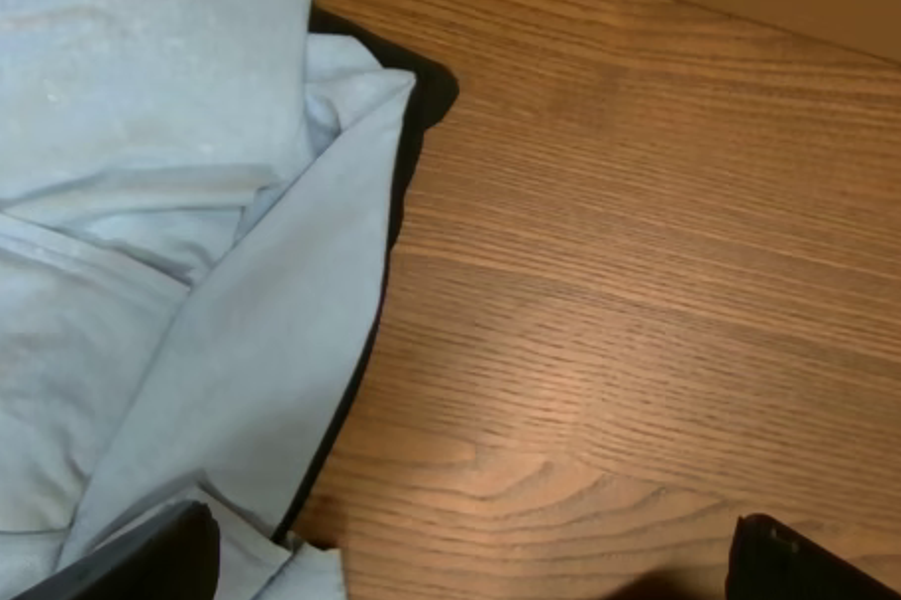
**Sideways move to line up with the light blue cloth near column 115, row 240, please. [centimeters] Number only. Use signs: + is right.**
-16.0

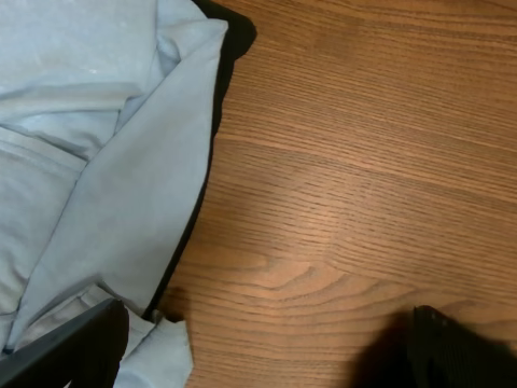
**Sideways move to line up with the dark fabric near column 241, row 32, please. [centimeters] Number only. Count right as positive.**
-2.2

